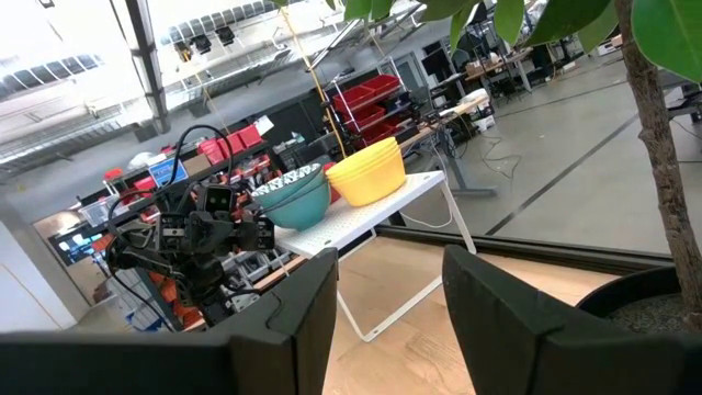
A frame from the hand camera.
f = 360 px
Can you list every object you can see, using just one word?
Clutter
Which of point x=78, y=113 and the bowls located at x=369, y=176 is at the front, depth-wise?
the bowls located at x=369, y=176
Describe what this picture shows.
A tilted view past two dark gripper fingers shows a workshop with yellow and teal bowls on a white stand, a robotic arm beside them, shelves of red bins behind and a potted plant on the right.
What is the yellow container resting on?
A small white table
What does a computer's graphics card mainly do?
It produces the images that are shown on the screen.
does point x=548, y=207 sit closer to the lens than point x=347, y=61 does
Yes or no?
yes
